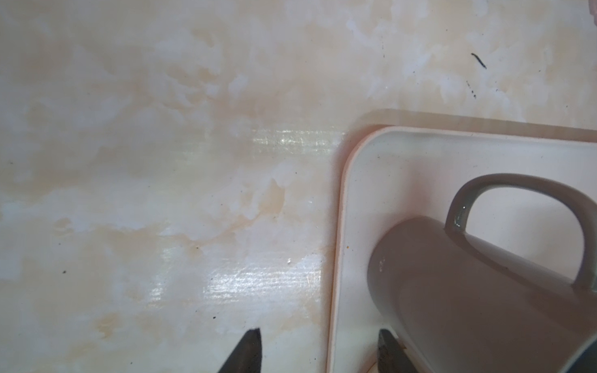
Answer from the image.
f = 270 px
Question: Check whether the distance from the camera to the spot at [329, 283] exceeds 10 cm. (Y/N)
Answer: Y

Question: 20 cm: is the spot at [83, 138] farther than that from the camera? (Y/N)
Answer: N

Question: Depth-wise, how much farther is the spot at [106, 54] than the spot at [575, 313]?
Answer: 4.9 cm

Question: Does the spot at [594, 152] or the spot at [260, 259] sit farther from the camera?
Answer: the spot at [594, 152]

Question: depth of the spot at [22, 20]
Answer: 13.0 cm

